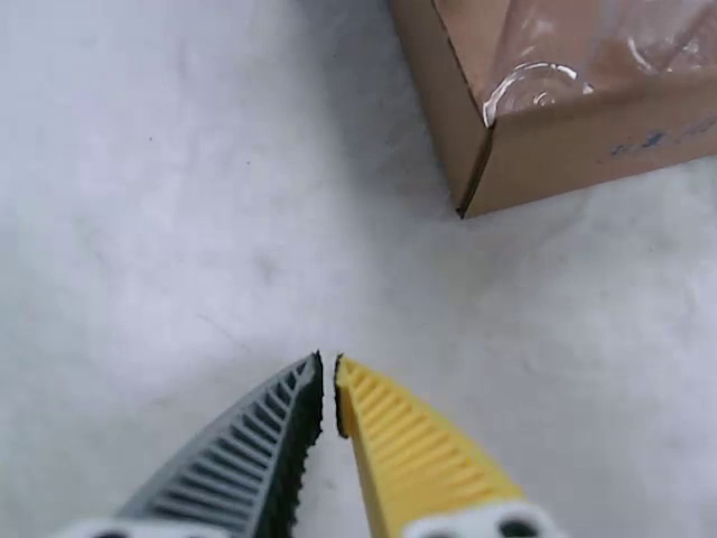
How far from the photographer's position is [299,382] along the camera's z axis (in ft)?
0.387

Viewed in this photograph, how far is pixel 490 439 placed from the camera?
0.158m

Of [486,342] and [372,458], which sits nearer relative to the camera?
[372,458]

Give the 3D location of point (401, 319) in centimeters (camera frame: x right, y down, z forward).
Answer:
(1.4, 1.6, 17.0)

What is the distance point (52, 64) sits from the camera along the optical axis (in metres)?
0.202

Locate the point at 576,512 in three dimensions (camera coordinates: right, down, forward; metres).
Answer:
(0.065, 0.072, 0.152)

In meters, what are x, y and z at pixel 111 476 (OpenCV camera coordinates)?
(-0.080, 0.066, 0.164)

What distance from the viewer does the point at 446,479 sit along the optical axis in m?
0.091

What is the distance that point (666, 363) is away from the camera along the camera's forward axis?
6.32 inches

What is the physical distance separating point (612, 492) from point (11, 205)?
229 millimetres

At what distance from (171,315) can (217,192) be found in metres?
0.047

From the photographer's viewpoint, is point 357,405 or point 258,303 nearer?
point 357,405

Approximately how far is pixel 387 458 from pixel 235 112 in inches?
5.67

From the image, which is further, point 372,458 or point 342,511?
point 342,511

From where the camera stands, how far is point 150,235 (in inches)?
7.23

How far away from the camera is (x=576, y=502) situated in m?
0.153

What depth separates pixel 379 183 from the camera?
18.2 cm

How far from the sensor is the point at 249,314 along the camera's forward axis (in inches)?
6.86

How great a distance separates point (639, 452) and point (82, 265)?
19.6cm

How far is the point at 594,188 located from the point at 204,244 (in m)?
0.137

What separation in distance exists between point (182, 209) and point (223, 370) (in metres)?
0.061
